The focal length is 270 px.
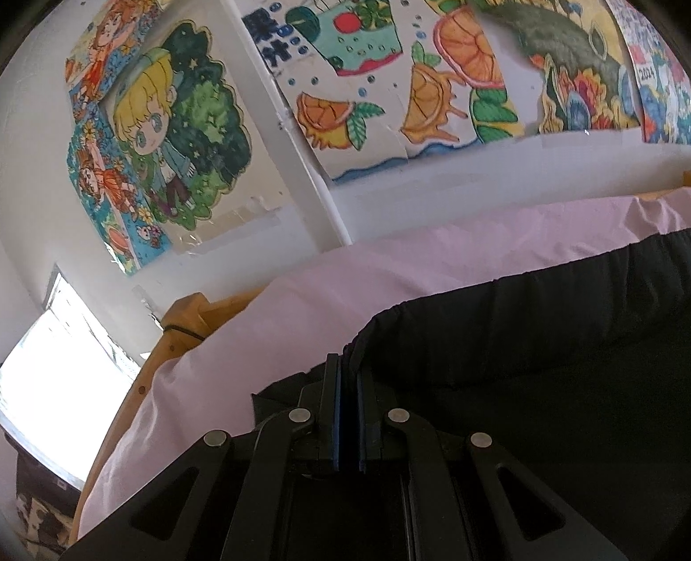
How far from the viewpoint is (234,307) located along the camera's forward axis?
402mm

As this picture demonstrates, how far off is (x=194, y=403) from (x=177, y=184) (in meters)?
0.32

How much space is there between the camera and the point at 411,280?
221 millimetres

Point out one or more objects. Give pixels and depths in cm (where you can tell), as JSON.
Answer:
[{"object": "bright window", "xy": [53, 391]}, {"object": "pink sheet", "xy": [387, 276], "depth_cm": 23.7}, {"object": "wooden bedpost", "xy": [186, 320], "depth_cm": 41.5}]

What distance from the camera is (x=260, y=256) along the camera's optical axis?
0.41 m

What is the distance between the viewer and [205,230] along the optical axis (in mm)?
390

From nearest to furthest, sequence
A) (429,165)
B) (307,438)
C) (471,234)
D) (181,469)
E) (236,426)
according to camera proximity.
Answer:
(181,469), (307,438), (236,426), (471,234), (429,165)

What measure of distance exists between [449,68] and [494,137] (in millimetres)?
99

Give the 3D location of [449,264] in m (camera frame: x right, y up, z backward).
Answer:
(0.093, 0.015, -0.231)

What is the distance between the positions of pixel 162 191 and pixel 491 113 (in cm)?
48.6

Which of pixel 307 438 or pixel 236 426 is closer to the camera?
pixel 307 438

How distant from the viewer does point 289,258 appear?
406 mm

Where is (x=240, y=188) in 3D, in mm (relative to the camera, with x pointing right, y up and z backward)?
(-144, 128, -342)

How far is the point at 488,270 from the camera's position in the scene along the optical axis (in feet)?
0.69

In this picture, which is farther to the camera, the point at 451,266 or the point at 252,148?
the point at 252,148

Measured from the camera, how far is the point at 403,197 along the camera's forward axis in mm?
328

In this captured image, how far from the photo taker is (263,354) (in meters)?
0.21

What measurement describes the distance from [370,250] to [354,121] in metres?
0.15
